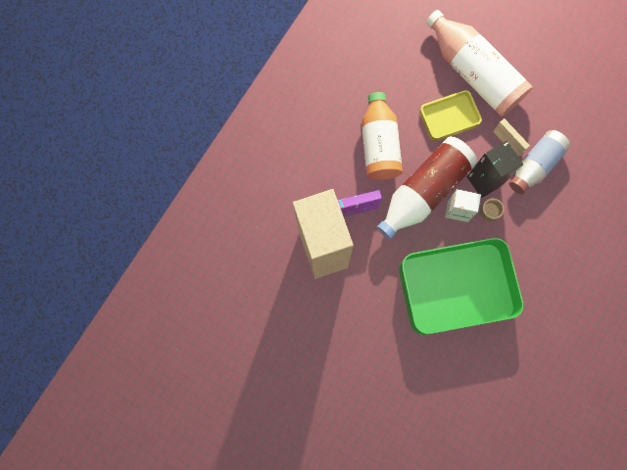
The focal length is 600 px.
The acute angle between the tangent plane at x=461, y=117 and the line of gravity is 90°.
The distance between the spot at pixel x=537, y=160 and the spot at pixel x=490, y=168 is 0.117 m.
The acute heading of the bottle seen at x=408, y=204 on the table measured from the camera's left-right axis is 46°.
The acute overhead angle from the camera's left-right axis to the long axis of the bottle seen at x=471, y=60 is 50°.
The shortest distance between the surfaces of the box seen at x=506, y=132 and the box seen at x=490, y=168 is 0.050 m.
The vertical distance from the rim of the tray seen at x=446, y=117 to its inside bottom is 0.013 m.
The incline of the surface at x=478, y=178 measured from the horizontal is 90°.
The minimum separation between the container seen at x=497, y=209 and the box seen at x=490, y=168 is 0.010 m.
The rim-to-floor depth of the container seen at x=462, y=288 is 0.046 m.
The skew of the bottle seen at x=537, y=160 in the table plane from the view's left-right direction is 48°.
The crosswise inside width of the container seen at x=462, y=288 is 0.126 m.
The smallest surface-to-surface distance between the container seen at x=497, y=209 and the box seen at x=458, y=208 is 0.017 m.
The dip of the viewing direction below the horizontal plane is 78°.
